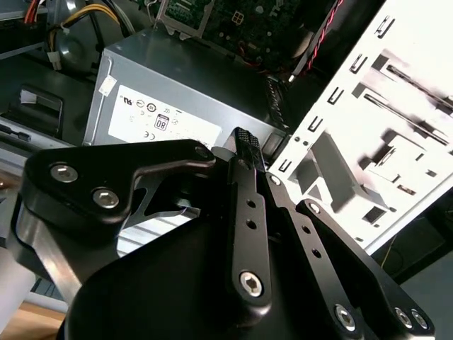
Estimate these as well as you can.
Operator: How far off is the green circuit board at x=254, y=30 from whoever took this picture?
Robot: Approx. 297 mm.
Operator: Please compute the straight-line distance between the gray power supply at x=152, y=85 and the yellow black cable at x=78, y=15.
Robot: Approx. 130 mm.
